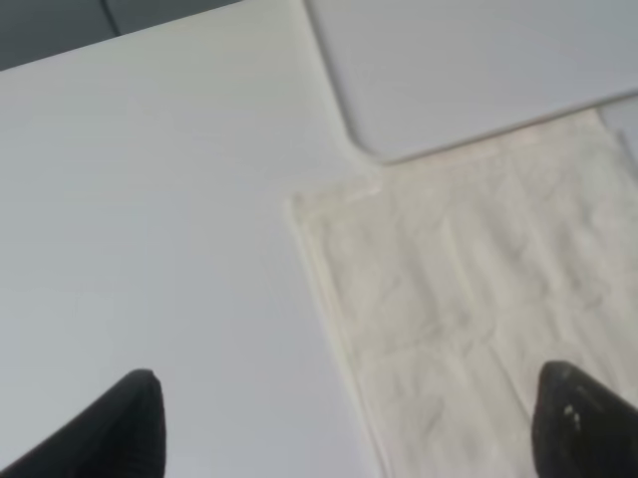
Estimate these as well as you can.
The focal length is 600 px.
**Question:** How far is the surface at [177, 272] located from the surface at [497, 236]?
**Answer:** Straight line: 23.0 centimeters.

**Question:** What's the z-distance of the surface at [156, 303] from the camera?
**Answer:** 42.7 centimeters from the camera.

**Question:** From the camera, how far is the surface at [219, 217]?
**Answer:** 45.4 centimeters.

